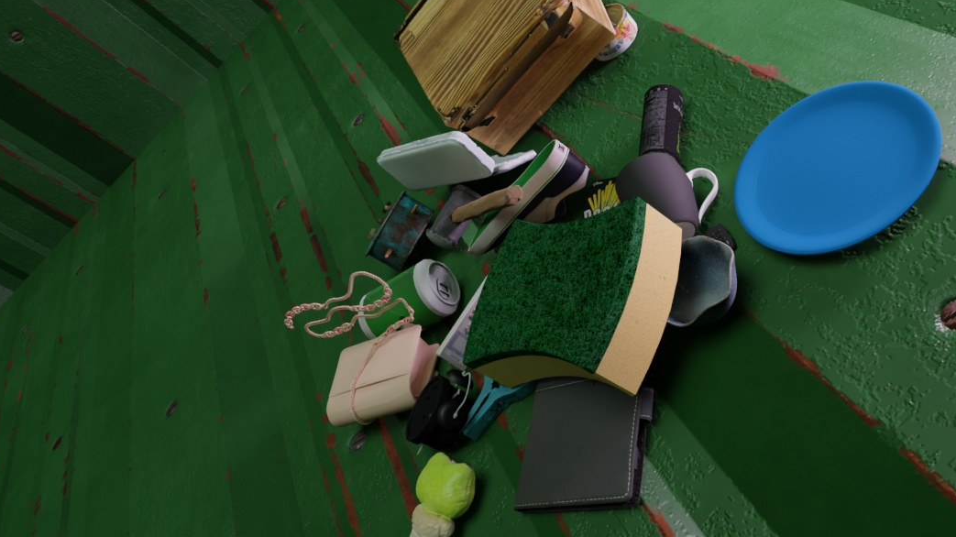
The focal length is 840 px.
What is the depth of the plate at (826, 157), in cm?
90.4
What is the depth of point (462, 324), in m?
1.12
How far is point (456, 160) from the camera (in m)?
1.27
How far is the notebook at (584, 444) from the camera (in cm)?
93.2
